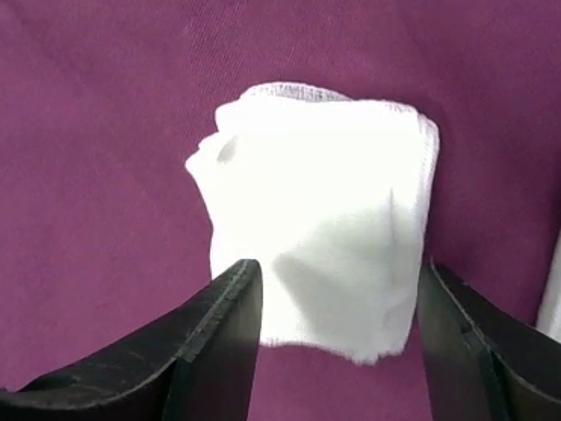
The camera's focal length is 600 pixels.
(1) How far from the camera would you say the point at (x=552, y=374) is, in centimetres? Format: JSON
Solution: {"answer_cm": 7.3}
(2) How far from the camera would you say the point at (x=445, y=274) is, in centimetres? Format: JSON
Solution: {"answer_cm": 12.7}
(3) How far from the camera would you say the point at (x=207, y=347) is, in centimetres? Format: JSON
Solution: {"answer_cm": 9.7}
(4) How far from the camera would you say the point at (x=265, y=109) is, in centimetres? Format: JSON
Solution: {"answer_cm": 14.1}
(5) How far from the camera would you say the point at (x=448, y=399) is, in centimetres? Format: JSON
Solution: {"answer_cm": 10.3}
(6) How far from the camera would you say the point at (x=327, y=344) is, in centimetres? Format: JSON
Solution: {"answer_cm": 15.6}
